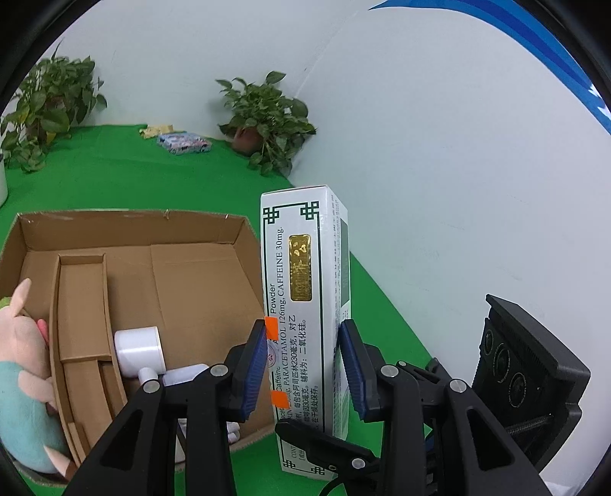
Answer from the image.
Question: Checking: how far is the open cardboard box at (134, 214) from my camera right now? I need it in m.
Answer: Somewhere near 0.347 m.

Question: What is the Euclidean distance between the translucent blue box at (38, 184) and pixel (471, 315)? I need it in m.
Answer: I don't see the translucent blue box anywhere in the frame.

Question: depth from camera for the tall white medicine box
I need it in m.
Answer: 0.105 m from the camera.

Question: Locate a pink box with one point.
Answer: I can't find the pink box in this picture.

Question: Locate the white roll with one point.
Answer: (139, 351)

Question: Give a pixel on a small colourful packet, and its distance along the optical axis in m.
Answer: (183, 143), 0.774 m

